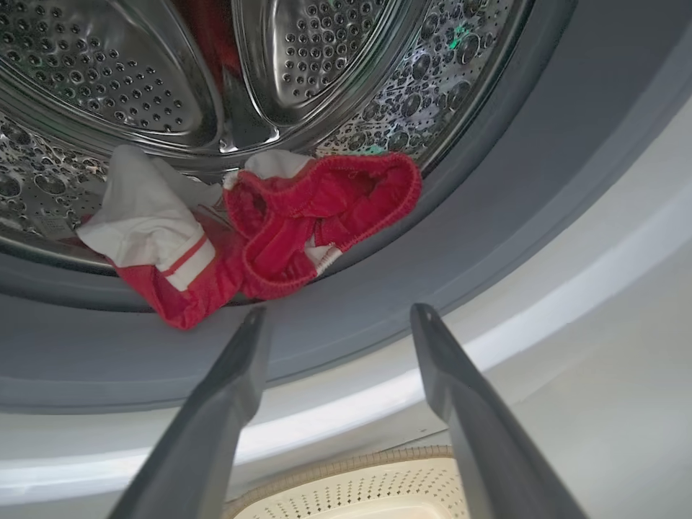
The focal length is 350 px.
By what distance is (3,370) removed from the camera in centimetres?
12.6

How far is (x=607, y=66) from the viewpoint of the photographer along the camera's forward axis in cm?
10.8

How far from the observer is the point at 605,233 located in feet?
0.54

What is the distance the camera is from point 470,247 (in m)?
0.15

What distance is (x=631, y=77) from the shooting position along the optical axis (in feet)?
0.34

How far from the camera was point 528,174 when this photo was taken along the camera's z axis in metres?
0.14

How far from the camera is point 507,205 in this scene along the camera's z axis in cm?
14.1

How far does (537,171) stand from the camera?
132mm

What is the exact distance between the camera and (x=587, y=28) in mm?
109
